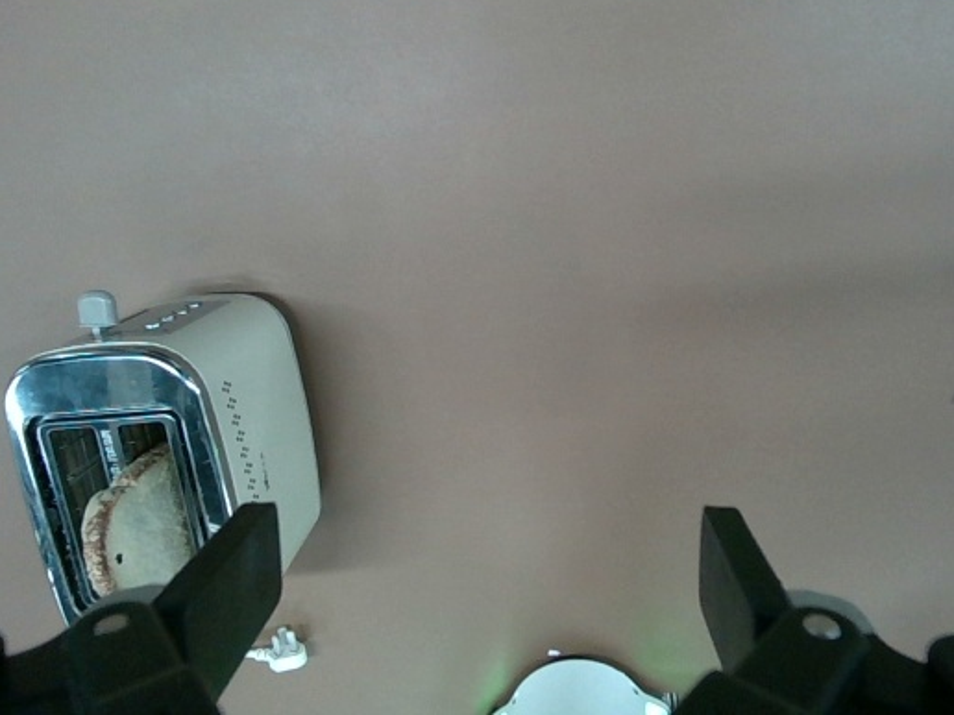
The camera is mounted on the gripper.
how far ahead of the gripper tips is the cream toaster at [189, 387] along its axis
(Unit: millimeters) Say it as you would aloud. Three hundred twenty-nine millimetres
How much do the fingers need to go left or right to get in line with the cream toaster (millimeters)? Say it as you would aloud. Left by two hundred thirty millimetres
